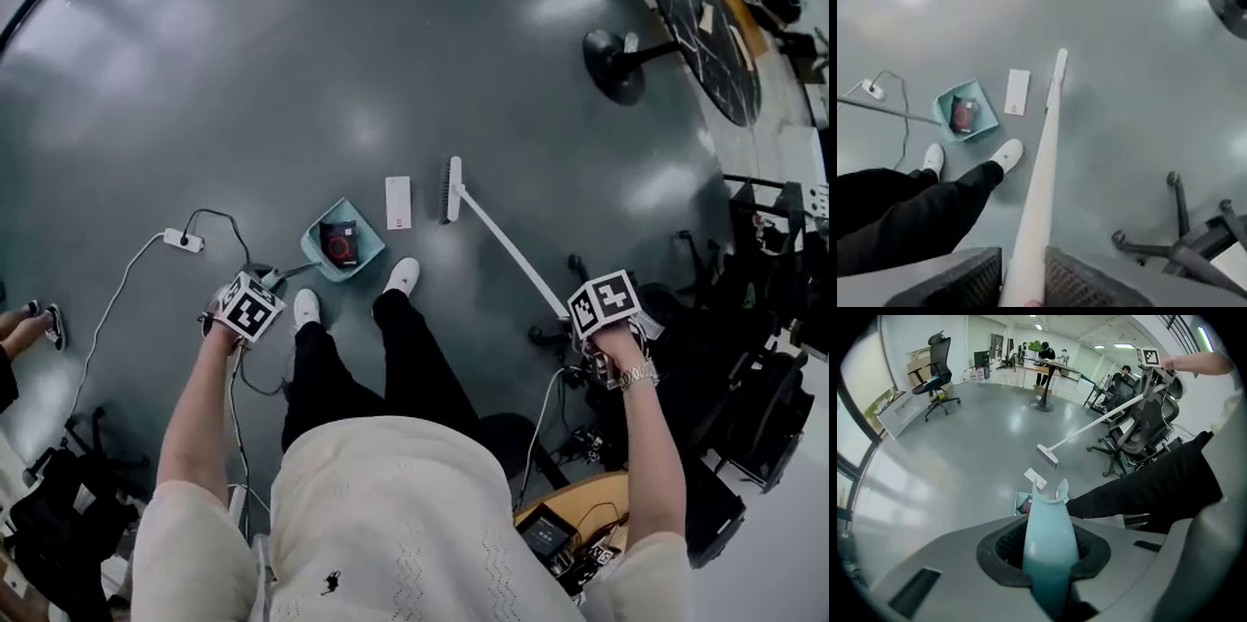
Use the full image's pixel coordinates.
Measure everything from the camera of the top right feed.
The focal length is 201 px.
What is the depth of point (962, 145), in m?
0.99
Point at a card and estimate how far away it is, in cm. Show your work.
Pixel: (1018, 89)
Edge pixels: (1013, 115), (1020, 71)
Apparent size = √((1020 - 1013)² + (115 - 71)²) = 45 px
Physical size ≈ 20.8 cm
Depth = focal length × physical size / apparent size = 201 × 20.8 / 45 = 92.9 cm
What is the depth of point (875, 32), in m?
1.01
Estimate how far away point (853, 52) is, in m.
1.05
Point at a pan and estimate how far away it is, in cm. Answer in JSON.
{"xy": [964, 109], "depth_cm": 93.4}
